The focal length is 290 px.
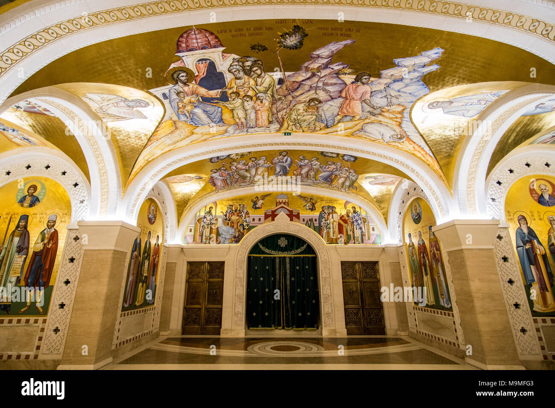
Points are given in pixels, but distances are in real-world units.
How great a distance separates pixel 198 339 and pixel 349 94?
306 inches

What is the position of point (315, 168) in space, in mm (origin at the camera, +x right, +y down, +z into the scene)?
(1111, -1048, 8477)

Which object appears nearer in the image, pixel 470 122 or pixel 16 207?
pixel 470 122

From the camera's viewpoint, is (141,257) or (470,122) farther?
(141,257)

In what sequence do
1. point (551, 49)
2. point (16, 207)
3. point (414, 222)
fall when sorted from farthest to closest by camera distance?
1. point (414, 222)
2. point (16, 207)
3. point (551, 49)

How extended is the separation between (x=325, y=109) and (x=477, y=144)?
321 cm

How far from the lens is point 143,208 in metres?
7.83

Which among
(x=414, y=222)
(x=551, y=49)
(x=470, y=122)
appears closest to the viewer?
(x=551, y=49)

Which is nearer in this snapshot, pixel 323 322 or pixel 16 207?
pixel 16 207

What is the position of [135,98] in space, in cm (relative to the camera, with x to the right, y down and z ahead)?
(-243, -182, 496)

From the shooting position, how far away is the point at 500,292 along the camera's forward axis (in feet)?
18.7

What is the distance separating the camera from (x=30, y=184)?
683cm

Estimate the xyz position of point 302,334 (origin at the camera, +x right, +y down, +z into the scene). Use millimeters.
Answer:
(818, 4286, 9445)

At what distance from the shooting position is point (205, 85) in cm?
482

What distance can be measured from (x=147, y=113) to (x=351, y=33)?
12.6ft

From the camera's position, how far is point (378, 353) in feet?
22.0

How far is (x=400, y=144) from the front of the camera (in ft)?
21.4

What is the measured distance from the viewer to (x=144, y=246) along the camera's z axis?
7.89 metres

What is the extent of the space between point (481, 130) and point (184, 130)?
6.00 meters

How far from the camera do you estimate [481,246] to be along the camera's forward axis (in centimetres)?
602

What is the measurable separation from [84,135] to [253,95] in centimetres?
352

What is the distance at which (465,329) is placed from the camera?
586 cm

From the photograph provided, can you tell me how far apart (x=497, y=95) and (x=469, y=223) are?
2.56 meters
